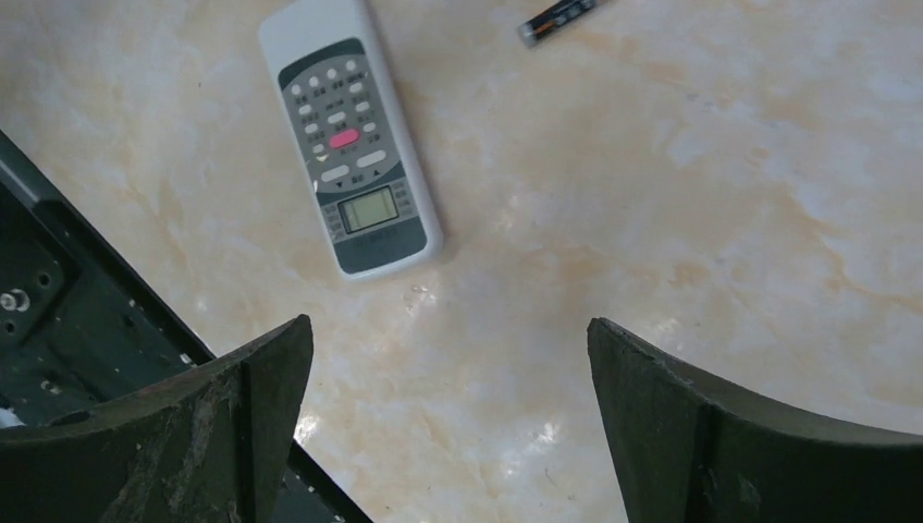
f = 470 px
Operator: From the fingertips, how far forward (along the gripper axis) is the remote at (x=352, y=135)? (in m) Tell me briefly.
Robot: Approximately 0.102 m.
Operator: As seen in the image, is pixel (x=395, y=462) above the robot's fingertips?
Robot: No.
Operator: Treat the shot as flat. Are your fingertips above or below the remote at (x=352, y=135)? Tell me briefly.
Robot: In the shot, the fingertips are below the remote at (x=352, y=135).
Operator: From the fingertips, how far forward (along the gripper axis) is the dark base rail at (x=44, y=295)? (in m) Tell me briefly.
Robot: Approximately 0.079 m.
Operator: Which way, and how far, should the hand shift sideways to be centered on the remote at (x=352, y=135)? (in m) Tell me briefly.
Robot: Probably 0.046 m left.
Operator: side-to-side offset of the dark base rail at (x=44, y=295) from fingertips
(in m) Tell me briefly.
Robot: 0.236 m left.
